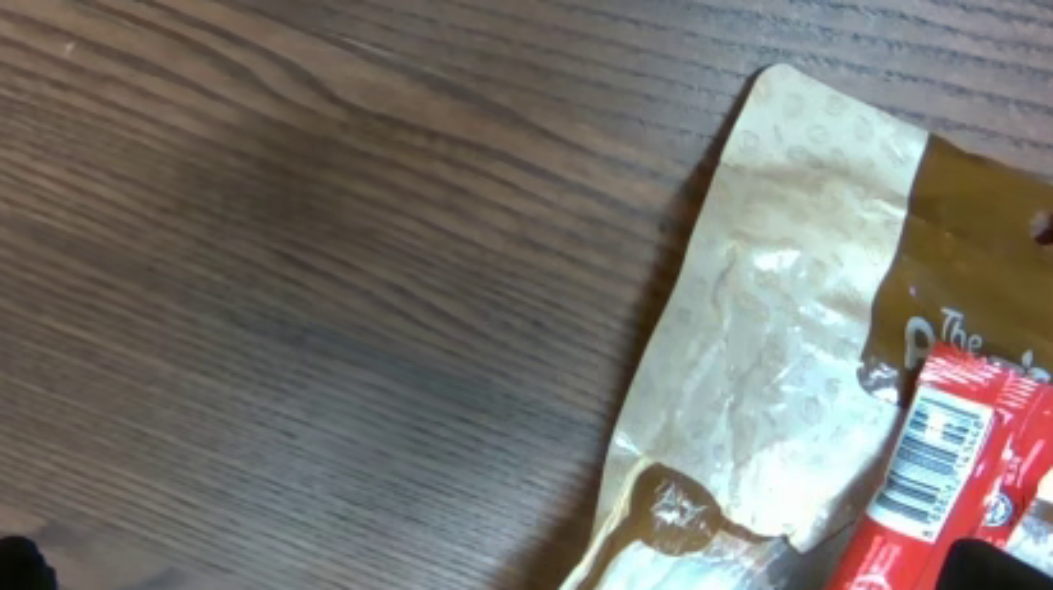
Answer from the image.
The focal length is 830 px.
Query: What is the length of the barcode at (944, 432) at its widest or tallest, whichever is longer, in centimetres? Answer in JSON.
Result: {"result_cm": 3.2}
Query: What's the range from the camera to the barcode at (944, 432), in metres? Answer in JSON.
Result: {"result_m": 0.177}
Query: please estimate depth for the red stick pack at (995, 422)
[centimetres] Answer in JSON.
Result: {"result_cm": 17.5}
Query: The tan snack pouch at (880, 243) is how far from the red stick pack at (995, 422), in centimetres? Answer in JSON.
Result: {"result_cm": 4.6}
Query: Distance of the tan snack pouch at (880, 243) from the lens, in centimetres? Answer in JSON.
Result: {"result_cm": 19.4}
